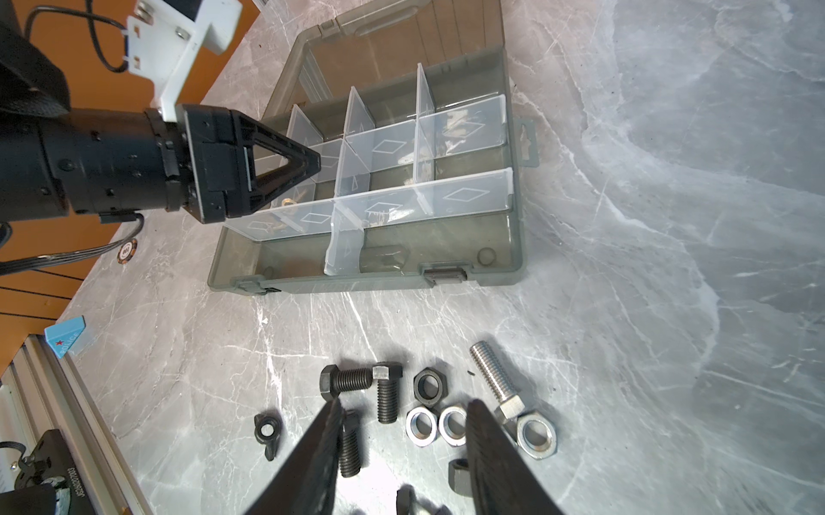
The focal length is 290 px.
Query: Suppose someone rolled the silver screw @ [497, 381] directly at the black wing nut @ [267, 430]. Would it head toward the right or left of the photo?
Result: Left
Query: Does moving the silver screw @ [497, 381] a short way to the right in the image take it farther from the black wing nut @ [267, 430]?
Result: Yes
